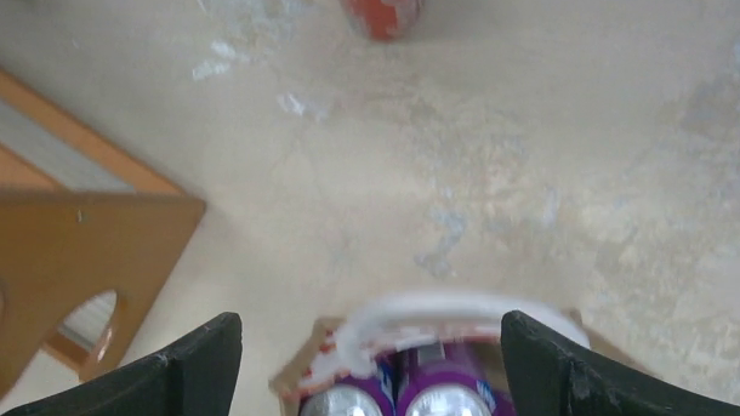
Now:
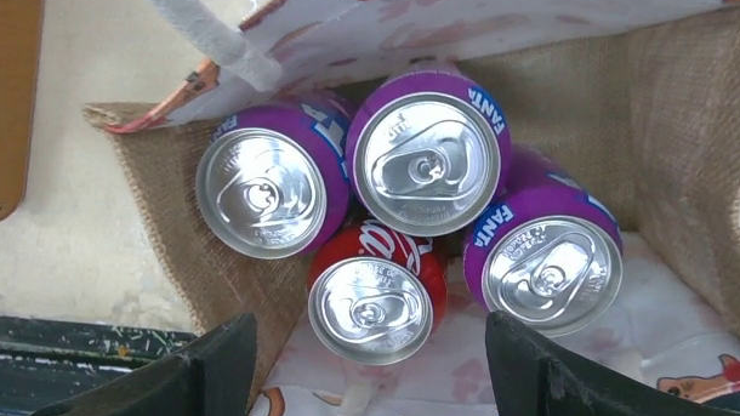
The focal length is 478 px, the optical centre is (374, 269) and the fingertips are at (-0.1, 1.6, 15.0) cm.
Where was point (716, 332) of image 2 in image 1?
out of view
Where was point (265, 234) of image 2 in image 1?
out of view
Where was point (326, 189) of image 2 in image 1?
out of view
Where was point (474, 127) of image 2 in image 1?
[478, 406]
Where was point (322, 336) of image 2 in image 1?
out of view
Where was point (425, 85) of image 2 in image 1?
[452, 378]
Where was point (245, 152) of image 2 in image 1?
[336, 398]
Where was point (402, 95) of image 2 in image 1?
[439, 382]
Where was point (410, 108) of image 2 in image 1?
[443, 390]
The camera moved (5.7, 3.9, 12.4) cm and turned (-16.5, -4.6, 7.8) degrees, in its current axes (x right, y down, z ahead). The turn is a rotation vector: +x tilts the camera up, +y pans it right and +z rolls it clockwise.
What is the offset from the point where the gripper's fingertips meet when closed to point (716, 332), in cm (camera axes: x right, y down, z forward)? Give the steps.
Same point in image 1: out of view, so can't triangulate
Estimated depth ≈ 17.5 cm
Right of the camera ≈ 12.7 cm
Down from the camera ≈ 2.4 cm
From the fingertips = (right, down, depth) − fingertips = (12.7, 2.4, 17.5) − (-0.1, 1.6, 15.0) = (12.8, 0.8, 2.5) cm
Between the fingers? no
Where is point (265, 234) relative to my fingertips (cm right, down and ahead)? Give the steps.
Same point in image 1: out of view, so can't triangulate
Estimated depth ≈ 19.5 cm
Right of the camera = (x − centre x) × depth ÷ focal length = (265 − 374) × 19.5 ÷ 478 = -4.4 cm
Down from the camera = (y − centre y) × depth ÷ focal length = (234 − 269) × 19.5 ÷ 478 = -1.4 cm
From the fingertips = (right, down, depth) − fingertips = (-4.4, -1.4, 19.5) − (-0.1, 1.6, 15.0) = (-4.3, -3.0, 4.5) cm
Between the fingers? no
